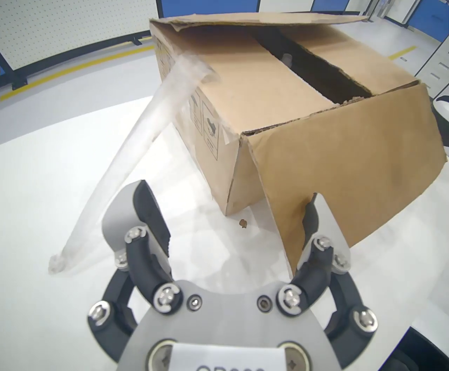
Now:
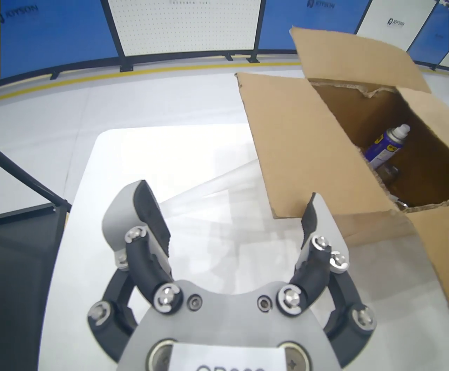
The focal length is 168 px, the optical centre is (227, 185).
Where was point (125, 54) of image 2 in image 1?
[13, 68]
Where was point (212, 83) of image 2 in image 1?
[124, 74]
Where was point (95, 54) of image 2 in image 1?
out of view
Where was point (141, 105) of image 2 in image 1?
[46, 120]
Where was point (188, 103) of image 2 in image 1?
[102, 102]
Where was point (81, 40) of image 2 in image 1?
out of view
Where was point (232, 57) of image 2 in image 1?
[140, 40]
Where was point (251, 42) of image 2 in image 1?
hidden
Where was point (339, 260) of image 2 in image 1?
on the gripper
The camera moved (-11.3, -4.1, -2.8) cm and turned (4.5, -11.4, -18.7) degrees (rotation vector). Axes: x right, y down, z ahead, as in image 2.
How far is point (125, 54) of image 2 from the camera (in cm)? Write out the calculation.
Match in image 1: (13, 68)
Lens distortion: too large to triangulate
Depth ~ 163.9 cm
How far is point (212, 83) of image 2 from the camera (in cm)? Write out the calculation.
Match in image 1: (124, 74)
Lens distortion: too large to triangulate
Depth ~ 167.5 cm
